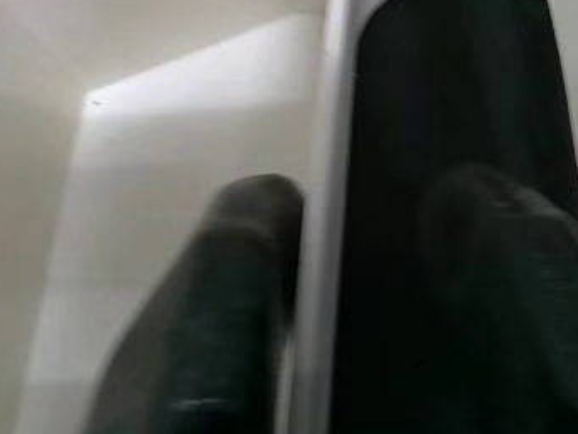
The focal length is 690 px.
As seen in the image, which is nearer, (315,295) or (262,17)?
(315,295)

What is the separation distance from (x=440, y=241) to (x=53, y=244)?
0.08 m

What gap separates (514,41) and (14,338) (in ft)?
0.36

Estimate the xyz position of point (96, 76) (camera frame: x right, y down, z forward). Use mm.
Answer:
(-40, -29, 140)

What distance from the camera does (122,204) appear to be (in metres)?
0.13

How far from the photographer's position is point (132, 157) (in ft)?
0.45

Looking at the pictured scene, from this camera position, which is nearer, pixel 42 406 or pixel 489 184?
pixel 489 184

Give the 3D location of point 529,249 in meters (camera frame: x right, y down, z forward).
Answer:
(0.025, 0.003, 0.071)

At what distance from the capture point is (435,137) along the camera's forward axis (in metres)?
0.12

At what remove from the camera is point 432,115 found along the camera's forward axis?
124 mm

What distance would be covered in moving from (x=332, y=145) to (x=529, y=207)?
2.6 cm

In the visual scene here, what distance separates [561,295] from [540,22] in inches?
3.71

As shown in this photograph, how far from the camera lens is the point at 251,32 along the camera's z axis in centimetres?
13.9

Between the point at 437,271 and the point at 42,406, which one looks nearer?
the point at 437,271

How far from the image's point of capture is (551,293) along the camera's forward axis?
0.07 metres

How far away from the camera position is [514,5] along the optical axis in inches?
5.44

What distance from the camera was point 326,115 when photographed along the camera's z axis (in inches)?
3.49

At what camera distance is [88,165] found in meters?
0.14

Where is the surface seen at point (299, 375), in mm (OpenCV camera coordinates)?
(1, 17, 77)

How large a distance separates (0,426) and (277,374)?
0.07m
